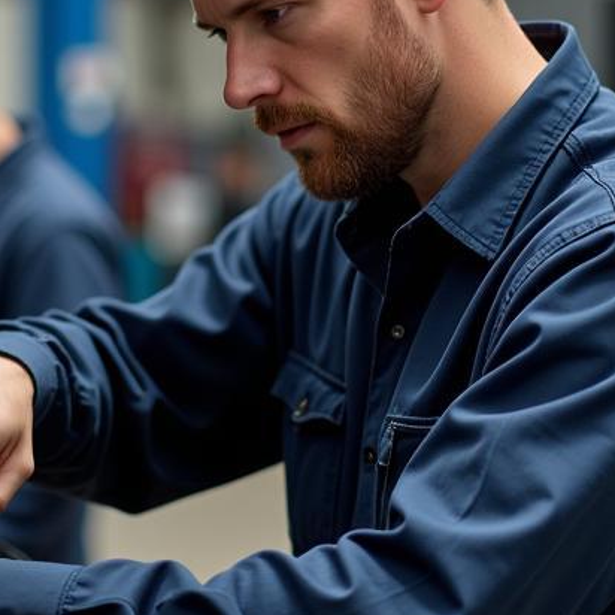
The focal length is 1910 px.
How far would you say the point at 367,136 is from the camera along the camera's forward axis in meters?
1.55

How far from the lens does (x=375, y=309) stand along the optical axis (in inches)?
67.5

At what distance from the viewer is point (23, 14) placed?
17.3 metres

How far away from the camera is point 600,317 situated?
4.40 feet

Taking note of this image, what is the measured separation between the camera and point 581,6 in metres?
9.14

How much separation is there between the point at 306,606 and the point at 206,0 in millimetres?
522

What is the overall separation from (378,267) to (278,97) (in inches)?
8.5

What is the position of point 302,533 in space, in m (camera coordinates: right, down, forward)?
(-0.01, 0.21, 1.78)

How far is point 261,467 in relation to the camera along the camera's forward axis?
2.07 metres

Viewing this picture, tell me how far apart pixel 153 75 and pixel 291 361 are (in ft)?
52.9

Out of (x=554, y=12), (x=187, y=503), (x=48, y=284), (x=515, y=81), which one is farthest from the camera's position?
(x=554, y=12)

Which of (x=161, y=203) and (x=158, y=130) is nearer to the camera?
(x=161, y=203)

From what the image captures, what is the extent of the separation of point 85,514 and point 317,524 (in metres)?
1.61

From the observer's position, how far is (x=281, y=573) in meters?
1.30

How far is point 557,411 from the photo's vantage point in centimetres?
130

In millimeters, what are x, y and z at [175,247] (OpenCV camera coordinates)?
(-924, -423, 13314)

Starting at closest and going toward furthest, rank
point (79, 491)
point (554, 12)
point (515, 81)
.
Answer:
point (515, 81) → point (79, 491) → point (554, 12)

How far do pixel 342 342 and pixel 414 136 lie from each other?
0.85ft

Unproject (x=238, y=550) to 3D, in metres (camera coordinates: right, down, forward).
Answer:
(-0.25, 0.87, 6.84)

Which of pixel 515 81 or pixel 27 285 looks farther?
pixel 27 285

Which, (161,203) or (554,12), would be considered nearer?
(554,12)

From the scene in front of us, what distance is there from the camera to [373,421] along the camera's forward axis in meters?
1.62

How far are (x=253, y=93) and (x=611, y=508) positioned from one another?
44 centimetres
